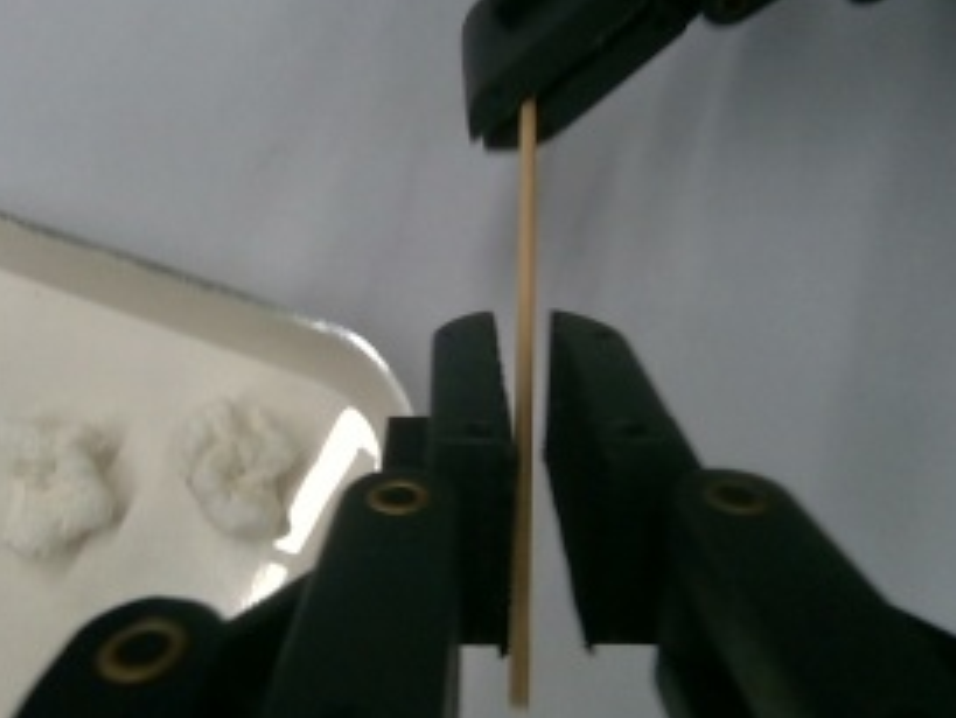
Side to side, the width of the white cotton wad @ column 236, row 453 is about 0.8 in.
